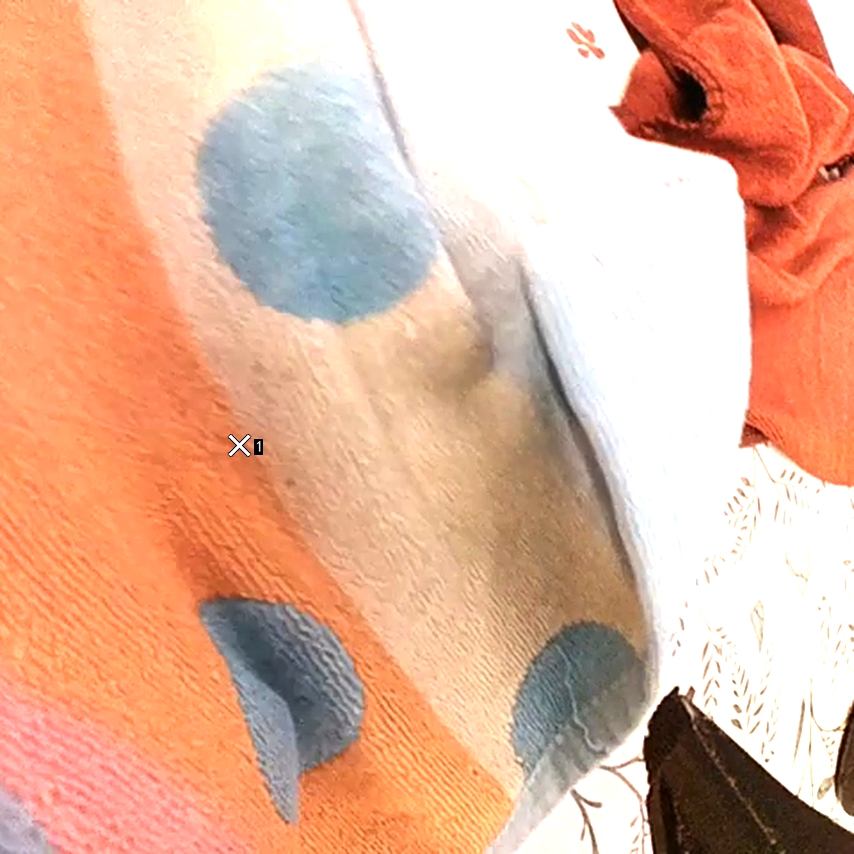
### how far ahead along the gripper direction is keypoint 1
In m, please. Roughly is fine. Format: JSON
{"result_m": 0.02}

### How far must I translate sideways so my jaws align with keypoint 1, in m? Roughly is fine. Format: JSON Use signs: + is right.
{"right_m": -0.04}

